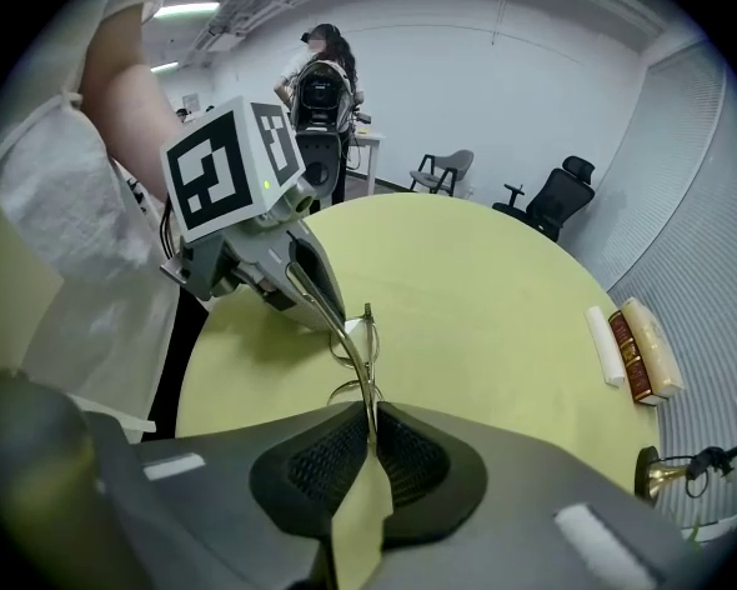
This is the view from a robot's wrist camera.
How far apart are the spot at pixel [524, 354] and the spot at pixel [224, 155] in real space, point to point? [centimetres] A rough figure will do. Approx. 34 cm
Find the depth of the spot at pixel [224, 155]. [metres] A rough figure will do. Approx. 0.07 m
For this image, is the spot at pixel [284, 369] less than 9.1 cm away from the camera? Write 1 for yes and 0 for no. 0
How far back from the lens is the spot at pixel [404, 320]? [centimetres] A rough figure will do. Approx. 22 cm
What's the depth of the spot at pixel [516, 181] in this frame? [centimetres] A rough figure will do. Approx. 148 cm
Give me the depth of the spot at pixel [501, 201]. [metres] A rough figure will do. Approx. 1.71 m
